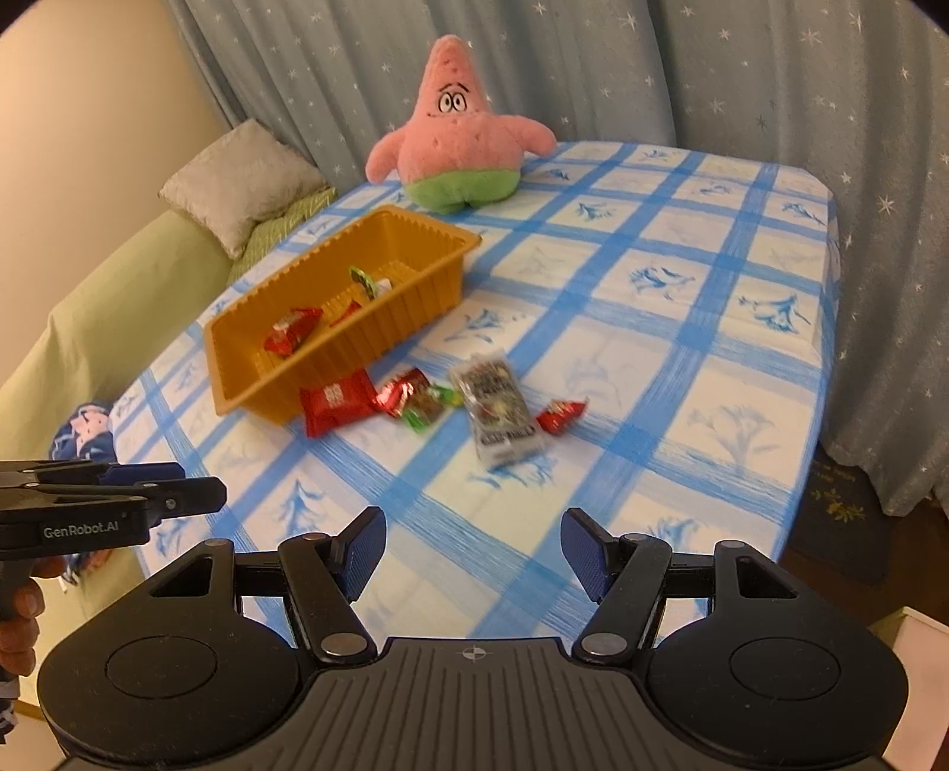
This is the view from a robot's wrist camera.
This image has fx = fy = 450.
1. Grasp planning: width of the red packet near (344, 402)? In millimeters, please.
35 mm
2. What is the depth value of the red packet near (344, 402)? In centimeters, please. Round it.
Maybe 35 cm.
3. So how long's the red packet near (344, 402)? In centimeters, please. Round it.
It comes to about 6 cm.
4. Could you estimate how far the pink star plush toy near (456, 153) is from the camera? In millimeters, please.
I'd estimate 475 mm.
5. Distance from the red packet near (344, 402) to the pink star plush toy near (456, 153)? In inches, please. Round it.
About 13 in apart.
